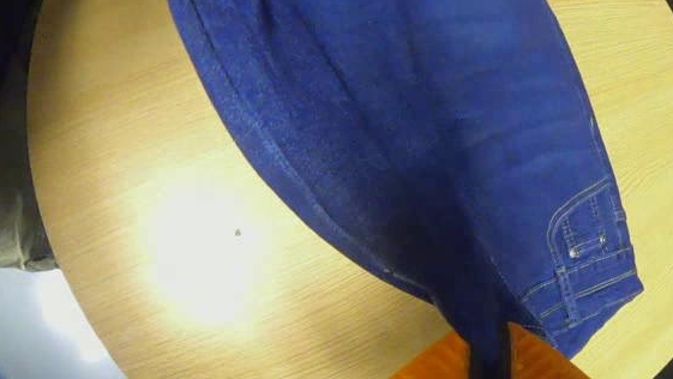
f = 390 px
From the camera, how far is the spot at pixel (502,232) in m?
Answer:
roughly 0.240 m
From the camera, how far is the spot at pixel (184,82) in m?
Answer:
roughly 0.227 m
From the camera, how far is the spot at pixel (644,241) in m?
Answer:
roughly 0.270 m
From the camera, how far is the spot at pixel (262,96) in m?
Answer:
roughly 0.220 m
